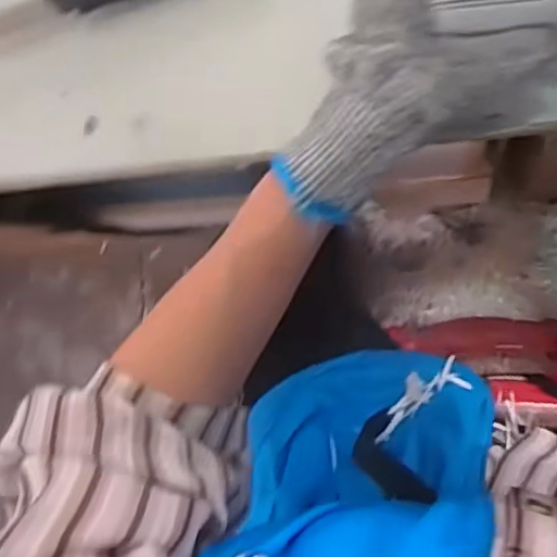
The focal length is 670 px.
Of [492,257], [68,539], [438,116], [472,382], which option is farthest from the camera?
[492,257]

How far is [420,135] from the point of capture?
304mm

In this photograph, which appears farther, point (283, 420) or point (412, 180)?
point (412, 180)

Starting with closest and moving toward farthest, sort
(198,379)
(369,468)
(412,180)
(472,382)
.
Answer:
(198,379) → (369,468) → (472,382) → (412,180)

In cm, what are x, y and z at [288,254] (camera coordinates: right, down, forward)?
(0.5, -1.2, 33.8)

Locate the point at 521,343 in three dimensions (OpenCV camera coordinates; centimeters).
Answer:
(35.3, 9.4, 94.0)

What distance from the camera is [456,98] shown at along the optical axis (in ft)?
0.966

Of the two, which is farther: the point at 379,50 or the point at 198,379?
the point at 198,379

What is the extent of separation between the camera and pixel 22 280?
4.258 feet

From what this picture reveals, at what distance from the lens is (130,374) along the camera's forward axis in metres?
0.355

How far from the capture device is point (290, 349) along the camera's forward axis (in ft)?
3.766

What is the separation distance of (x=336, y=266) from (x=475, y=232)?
0.792 ft

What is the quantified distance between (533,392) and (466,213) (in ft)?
1.644

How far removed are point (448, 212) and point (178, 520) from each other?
0.864m

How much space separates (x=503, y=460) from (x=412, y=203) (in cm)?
68.0

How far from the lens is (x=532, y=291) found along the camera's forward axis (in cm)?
98.0

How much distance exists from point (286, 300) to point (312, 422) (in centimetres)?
21.0

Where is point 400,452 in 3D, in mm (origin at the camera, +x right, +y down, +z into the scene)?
(92, 130, 498)

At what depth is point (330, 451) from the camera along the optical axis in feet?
1.753

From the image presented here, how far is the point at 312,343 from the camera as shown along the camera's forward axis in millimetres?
1144

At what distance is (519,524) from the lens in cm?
28.9

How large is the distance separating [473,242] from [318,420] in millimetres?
581

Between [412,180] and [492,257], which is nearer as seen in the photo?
[412,180]
